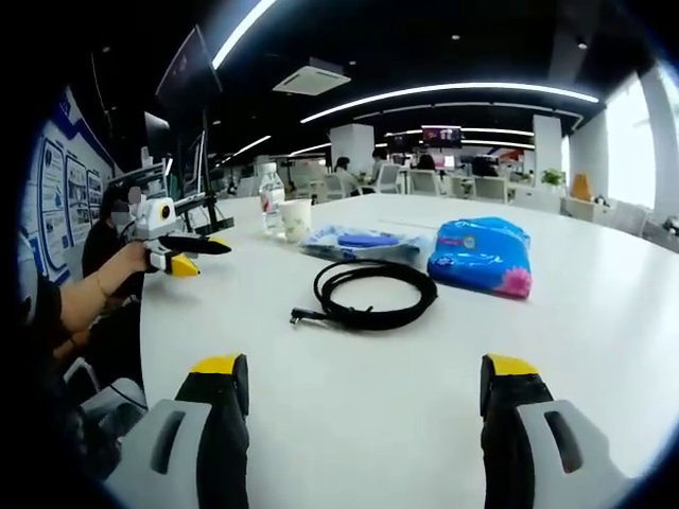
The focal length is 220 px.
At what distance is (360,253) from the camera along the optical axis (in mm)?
329

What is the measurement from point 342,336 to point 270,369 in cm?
7.0

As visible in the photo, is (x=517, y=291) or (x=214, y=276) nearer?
(x=517, y=291)

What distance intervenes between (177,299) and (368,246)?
0.31 metres

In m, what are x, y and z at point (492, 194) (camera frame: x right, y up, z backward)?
(1.592, 0.763, -2.269)

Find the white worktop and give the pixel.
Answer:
(595,296)

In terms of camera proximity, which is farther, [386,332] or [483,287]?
[483,287]

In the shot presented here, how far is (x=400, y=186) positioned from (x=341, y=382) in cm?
331.5

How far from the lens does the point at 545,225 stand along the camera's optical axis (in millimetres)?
519

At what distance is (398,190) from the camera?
3.18 m

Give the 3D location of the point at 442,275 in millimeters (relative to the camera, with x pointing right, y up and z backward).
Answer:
(102, -21, -261)

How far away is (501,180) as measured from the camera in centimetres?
211.6

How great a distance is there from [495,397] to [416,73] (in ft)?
13.91

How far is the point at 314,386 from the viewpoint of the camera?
13.8cm

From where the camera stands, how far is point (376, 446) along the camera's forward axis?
93mm

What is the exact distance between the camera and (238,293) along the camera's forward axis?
0.875 ft

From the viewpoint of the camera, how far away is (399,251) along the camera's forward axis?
315 millimetres

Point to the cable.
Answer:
(368, 295)

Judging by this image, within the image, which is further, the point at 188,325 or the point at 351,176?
the point at 351,176
